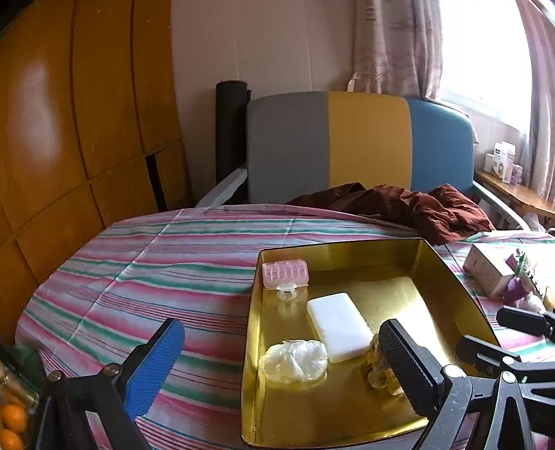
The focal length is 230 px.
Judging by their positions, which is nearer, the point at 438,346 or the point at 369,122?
the point at 438,346

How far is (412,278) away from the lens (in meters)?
0.334

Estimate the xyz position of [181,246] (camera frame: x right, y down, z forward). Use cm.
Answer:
(-21.1, 4.4, 48.4)

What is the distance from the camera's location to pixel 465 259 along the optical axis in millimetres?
346

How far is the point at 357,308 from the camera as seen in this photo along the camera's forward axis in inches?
11.58

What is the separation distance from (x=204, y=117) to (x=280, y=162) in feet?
1.999

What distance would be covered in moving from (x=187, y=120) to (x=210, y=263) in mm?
1181

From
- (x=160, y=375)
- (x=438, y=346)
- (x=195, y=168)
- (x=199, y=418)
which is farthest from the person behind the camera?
(x=195, y=168)

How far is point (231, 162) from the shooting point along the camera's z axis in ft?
3.772

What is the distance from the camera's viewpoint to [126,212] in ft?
2.906

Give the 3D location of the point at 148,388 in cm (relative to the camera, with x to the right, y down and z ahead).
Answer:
(-5.0, 6.0, 6.3)

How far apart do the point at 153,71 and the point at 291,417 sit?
1.450 meters

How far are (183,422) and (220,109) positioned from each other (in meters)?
1.225

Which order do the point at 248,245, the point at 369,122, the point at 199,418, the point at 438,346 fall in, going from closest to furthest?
the point at 199,418 < the point at 438,346 < the point at 248,245 < the point at 369,122

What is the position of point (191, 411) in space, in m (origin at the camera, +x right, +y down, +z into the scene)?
(-0.094, 0.195, 0.178)

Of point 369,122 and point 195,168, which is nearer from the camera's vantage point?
point 369,122

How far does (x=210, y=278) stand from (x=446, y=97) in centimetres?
153.4

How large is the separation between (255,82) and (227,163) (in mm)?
492

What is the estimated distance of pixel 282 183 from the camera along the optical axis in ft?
3.449

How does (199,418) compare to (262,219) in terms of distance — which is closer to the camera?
(199,418)

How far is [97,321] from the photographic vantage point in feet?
0.948

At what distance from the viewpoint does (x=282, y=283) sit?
0.324 meters

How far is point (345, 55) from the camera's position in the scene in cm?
96.9
